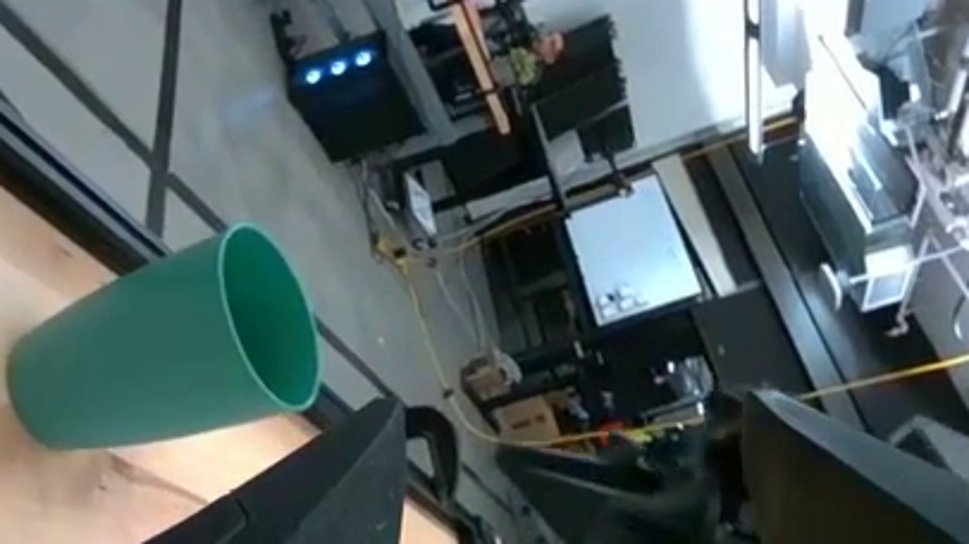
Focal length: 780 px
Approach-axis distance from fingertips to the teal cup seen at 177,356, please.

That'd be 161 mm.

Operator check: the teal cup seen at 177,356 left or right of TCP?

Left, I think.

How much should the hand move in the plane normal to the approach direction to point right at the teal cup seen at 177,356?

You'd move 129 mm left and 62 mm down.

